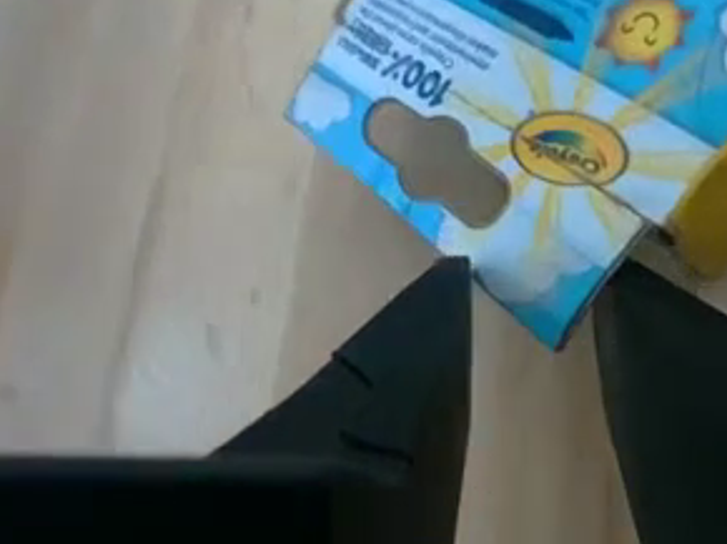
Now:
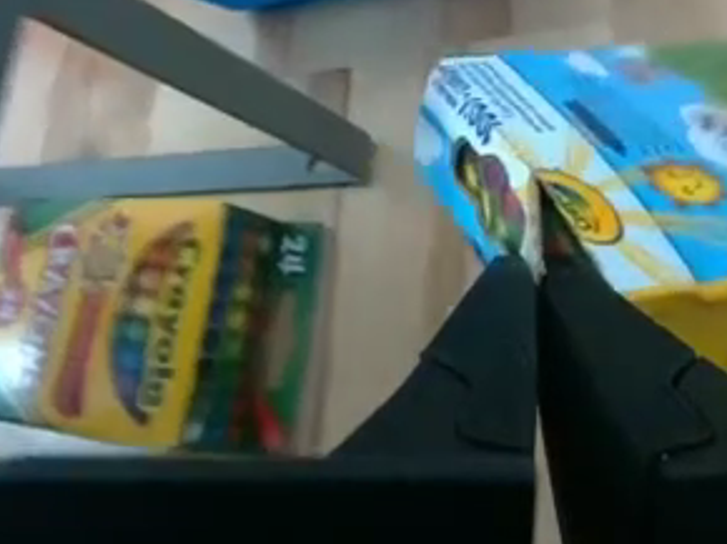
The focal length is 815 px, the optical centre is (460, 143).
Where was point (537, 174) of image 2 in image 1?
moved
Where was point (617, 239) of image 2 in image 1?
moved
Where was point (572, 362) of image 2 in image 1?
on the gripper
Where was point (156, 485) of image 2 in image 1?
on the gripper
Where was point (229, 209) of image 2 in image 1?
out of view
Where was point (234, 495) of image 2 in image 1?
on the gripper
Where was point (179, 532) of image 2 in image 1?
on the gripper
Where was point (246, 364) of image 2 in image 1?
out of view
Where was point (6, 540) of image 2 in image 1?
on the gripper
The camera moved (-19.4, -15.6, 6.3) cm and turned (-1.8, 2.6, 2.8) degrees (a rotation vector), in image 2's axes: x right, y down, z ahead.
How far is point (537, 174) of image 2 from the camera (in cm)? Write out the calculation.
Match in image 1: it moved, so can't triangulate
Depth ≈ 11.5 cm
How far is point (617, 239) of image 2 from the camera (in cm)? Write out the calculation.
Match in image 1: it moved, so can't triangulate
Depth ≈ 10.5 cm
